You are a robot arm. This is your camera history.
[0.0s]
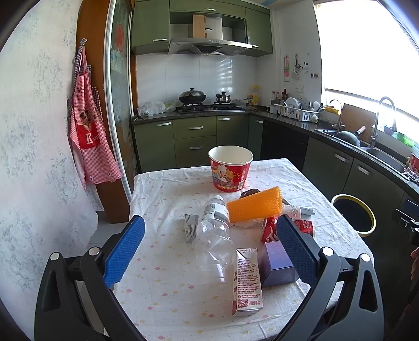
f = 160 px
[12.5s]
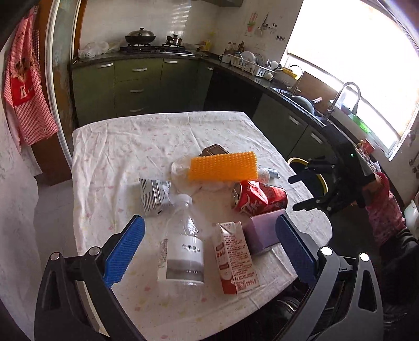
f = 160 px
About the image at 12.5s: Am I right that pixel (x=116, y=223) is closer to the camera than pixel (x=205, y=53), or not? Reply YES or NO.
YES.

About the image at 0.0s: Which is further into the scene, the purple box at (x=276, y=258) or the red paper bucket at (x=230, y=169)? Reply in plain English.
The red paper bucket is deeper.

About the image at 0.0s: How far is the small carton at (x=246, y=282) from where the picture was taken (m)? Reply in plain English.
Somewhere near 0.195 metres.

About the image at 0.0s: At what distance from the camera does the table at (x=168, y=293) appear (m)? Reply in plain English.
About 0.217 metres.

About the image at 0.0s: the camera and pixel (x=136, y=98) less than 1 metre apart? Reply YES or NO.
NO.

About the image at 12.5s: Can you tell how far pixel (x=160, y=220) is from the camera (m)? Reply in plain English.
I'd estimate 0.270 metres.

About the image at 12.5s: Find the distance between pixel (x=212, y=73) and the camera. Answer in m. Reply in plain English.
Estimated at 1.316 metres.

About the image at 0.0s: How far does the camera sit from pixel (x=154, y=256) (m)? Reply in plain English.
That's 0.290 metres.

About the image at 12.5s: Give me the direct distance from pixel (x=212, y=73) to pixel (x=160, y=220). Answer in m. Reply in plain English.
My estimate is 1.470 metres.

